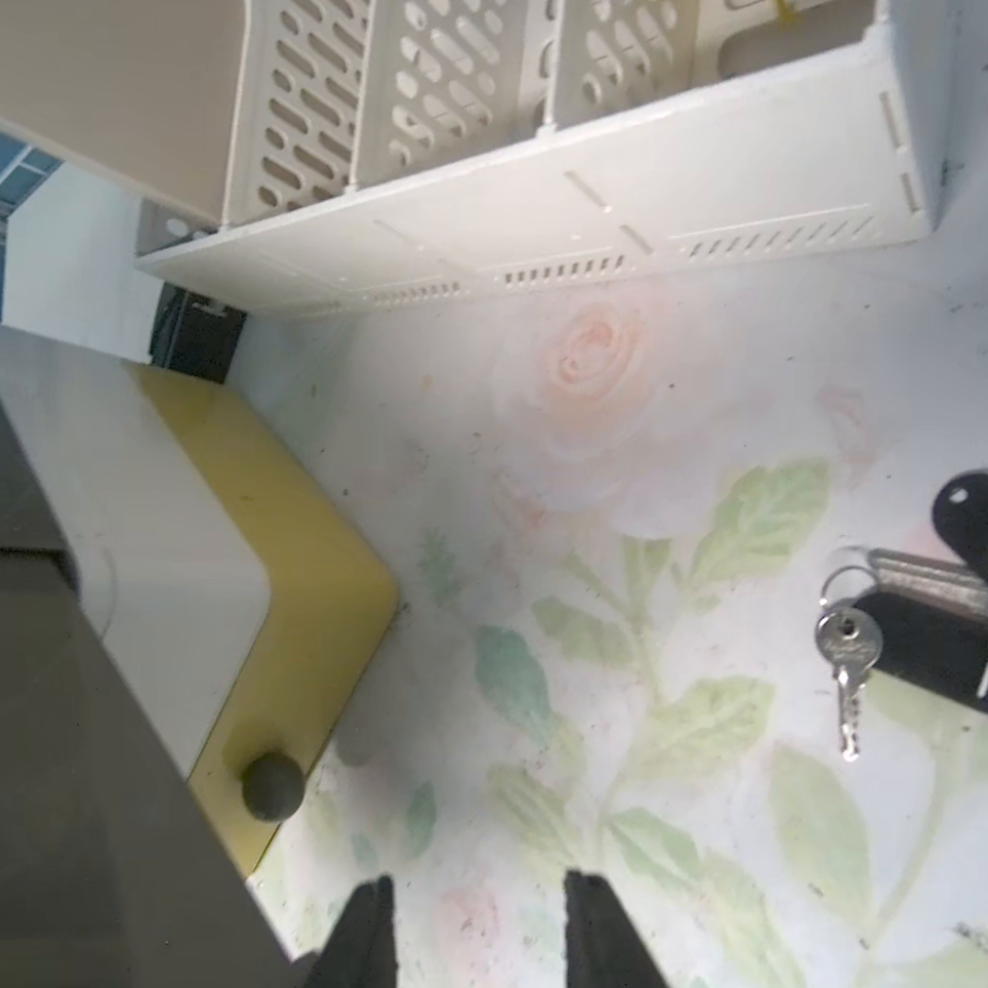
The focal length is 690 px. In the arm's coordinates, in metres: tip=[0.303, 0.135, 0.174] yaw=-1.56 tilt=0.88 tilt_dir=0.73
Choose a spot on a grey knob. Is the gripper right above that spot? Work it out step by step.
Grey knob: at (271, 782)
Going straight down, the gripper lands at: (790, 749)
Offset right in the image ~ -0.210 m
Offset up in the image ~ -0.030 m
Image right, in the arm's axes = (cos(yaw), sin(yaw)) = (cos(-1.56), sin(-1.56)) = (0.011, -1.000)
Image up, in the arm's axes = (-sin(yaw), cos(yaw)) = (1.000, 0.011)
Move = offset right * image right + offset up * image up = -0.210 * (0.011, -1.000) + (-0.030) * (1.000, 0.011) = (-0.032, 0.210) m
Goal = tip + move = (0.303, 0.135) + (-0.032, 0.210) = (0.271, 0.345) m
Length of the move = sqrt((-0.032)**2 + 0.210**2) = 0.212 m
Lined up (within 0.02 m)? 0.212 >= 0.02, so no
